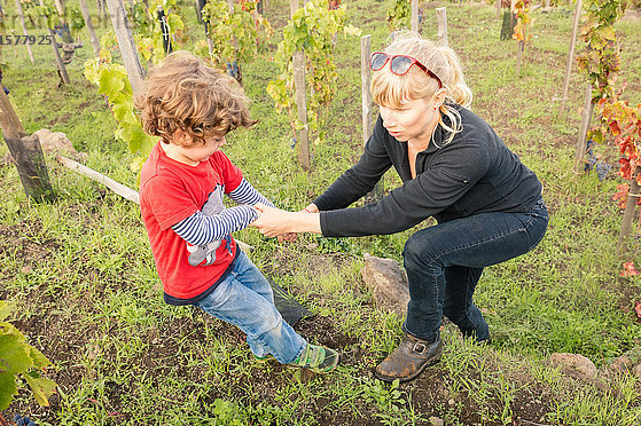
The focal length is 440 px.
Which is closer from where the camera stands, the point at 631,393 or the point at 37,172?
the point at 631,393

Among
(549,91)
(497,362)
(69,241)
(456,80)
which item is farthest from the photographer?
(549,91)

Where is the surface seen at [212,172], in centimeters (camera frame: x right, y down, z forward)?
(-49, -19, 202)

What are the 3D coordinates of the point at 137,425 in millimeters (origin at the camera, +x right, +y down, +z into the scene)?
(-868, 1006, 2080)

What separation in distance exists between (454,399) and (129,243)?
241 cm

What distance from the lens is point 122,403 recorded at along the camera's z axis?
2.17 meters

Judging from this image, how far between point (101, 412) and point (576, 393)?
2.32m

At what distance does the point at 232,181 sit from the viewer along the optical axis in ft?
7.29

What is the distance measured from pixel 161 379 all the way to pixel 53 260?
4.68ft

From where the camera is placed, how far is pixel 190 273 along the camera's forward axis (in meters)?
1.95

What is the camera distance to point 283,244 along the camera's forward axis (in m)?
3.40

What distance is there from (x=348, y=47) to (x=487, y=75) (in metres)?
3.26

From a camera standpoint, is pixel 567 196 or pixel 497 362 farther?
pixel 567 196

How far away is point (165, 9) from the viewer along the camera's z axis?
4.72 meters

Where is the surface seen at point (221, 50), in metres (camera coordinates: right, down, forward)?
(-1.47, -2.42, 6.61)

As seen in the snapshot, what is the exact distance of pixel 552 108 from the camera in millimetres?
5983

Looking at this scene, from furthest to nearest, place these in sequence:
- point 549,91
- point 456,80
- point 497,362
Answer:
point 549,91 > point 497,362 > point 456,80

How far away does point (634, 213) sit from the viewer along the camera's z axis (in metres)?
3.88

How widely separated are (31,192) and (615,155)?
5.81 metres

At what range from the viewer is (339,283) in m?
2.94

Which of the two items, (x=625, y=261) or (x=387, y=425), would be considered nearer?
(x=387, y=425)

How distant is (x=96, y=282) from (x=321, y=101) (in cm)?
344

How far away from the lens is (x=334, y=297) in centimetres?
283
